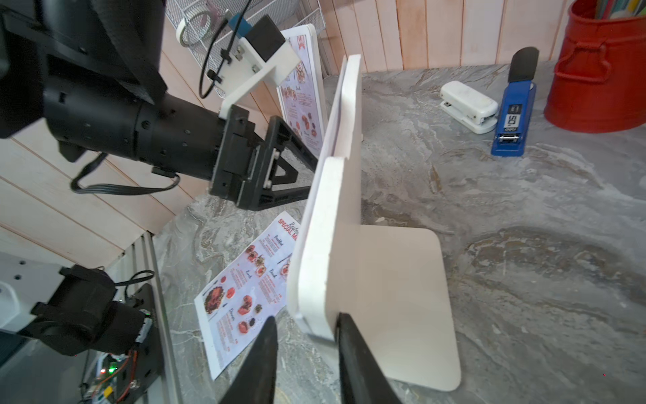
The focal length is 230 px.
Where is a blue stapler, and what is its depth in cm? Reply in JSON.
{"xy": [516, 104], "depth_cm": 28.7}
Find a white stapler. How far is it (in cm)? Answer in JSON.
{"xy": [465, 104], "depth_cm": 33.7}
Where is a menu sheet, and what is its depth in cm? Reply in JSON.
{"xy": [243, 296], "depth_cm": 34.5}
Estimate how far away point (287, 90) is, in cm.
43.8
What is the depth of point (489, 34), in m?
0.434
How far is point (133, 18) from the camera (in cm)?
13.1
